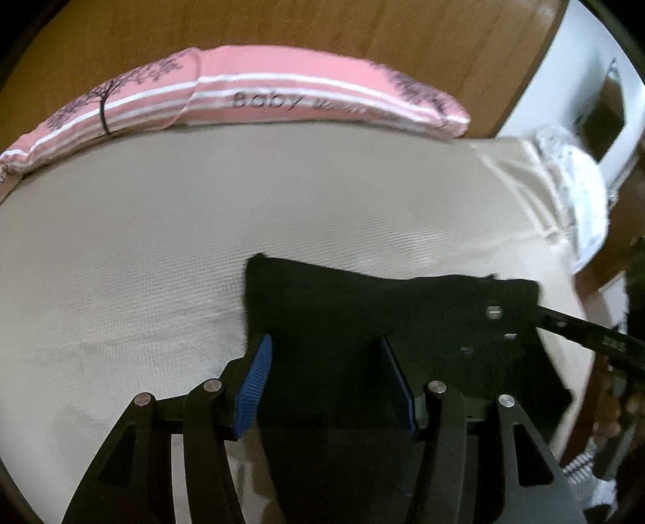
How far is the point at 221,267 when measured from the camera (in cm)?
17.8

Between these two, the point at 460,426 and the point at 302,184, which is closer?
the point at 460,426

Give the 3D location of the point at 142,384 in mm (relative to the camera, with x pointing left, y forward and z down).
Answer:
(119, 119, 74)

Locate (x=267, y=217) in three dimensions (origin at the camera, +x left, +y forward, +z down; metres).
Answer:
(0.050, 0.214, -0.049)

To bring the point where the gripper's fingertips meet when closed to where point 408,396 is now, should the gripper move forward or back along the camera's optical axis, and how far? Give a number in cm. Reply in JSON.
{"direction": "back", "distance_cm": 6.0}

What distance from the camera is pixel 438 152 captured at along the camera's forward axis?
0.405 m

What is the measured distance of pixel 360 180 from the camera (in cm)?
27.8

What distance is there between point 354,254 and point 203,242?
13.0 cm

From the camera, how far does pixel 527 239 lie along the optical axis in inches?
13.78

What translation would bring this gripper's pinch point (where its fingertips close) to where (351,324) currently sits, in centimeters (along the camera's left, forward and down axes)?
(-1.6, 0.5, -0.6)

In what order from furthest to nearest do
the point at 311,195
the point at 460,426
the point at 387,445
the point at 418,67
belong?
the point at 418,67, the point at 311,195, the point at 387,445, the point at 460,426

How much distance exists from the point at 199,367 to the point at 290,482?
9.1 cm

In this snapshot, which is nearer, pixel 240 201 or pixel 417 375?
pixel 417 375

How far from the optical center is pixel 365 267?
0.697ft

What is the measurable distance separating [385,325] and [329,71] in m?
0.367

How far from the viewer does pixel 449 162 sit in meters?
0.399

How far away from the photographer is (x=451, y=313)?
155 millimetres

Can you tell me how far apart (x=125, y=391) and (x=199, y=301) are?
88 mm

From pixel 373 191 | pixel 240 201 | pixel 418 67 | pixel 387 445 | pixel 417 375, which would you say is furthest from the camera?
pixel 418 67

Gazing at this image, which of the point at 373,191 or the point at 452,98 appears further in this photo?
the point at 452,98

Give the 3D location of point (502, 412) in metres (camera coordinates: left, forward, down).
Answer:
(-0.057, 0.053, 0.044)

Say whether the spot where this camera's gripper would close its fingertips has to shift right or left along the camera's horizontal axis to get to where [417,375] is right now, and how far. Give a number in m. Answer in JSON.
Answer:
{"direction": "right", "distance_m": 0.034}

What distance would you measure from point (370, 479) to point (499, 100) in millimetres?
942

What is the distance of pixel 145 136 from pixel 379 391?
0.389 meters

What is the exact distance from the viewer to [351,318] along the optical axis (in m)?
0.137

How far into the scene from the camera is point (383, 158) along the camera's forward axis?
32.3 centimetres

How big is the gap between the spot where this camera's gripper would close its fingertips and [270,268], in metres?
0.050
